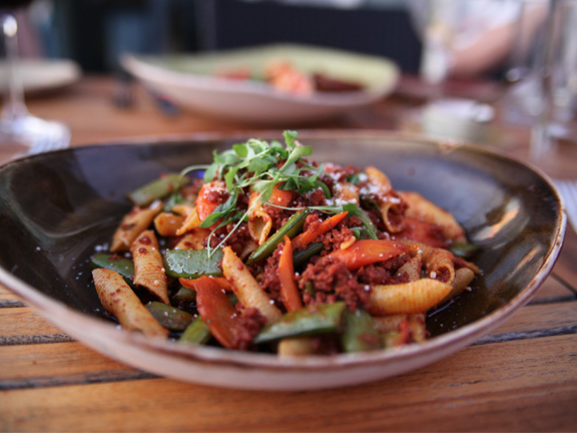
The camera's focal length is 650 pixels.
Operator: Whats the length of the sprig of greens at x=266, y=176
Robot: 9.5 centimetres
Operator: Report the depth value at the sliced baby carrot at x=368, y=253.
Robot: 28.7 centimetres
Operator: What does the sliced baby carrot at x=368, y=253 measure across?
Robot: 1.1 centimetres
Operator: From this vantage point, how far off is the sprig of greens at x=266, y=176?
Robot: 31.6 centimetres
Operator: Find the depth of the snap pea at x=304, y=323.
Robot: 24.8 centimetres
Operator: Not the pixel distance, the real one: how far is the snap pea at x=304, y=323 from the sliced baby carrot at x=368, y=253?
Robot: 5.5 centimetres
